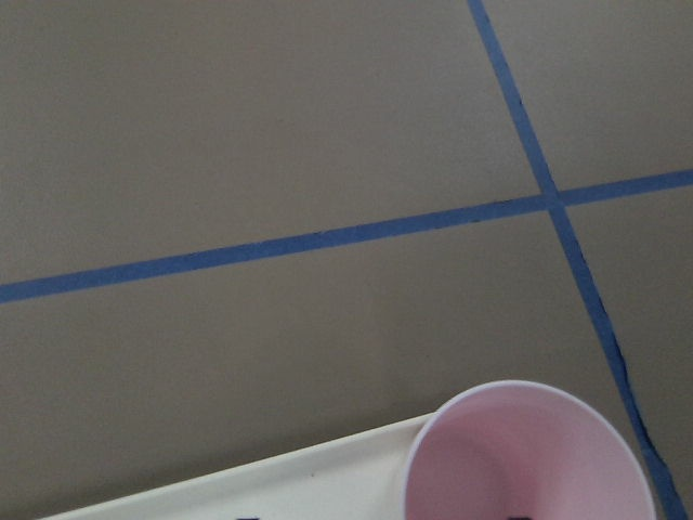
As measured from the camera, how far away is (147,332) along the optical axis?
24.6cm

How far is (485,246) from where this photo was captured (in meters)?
0.27

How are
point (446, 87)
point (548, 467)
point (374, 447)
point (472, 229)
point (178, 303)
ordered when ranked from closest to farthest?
1. point (548, 467)
2. point (374, 447)
3. point (178, 303)
4. point (472, 229)
5. point (446, 87)

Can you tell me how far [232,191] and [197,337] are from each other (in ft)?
0.27

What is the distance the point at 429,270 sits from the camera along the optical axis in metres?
0.26

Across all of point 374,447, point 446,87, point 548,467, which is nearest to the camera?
point 548,467

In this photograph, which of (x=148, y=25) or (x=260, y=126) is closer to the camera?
(x=260, y=126)

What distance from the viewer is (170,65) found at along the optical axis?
303 mm

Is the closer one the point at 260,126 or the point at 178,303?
the point at 178,303

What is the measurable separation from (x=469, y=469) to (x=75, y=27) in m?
0.34

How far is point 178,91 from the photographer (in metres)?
0.30

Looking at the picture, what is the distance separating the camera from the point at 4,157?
0.906 feet

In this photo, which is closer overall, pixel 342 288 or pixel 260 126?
pixel 342 288

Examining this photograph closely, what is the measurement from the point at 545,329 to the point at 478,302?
3.6 centimetres

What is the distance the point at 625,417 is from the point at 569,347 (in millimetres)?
41

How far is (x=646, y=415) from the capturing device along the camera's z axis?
0.24 m

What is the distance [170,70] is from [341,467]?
0.798 feet

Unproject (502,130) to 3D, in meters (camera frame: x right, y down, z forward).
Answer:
(0.092, -0.078, 0.297)

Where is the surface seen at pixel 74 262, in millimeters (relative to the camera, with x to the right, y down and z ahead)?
(-139, 0, 257)

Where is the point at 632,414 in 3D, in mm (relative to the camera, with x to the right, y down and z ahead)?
(138, 73, 243)

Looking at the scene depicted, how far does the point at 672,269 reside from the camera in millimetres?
271

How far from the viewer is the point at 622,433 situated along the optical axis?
240 millimetres

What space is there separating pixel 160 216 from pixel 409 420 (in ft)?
0.54
